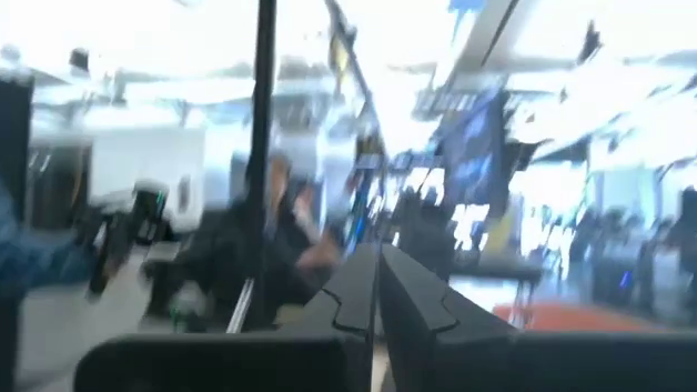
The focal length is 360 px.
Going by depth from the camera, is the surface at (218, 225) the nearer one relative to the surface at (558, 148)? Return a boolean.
True

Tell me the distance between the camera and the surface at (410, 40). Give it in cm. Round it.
391 cm.

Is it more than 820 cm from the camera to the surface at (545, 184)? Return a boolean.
False

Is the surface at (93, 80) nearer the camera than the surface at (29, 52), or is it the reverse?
The surface at (29, 52).

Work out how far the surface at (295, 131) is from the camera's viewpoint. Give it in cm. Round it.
487 cm.

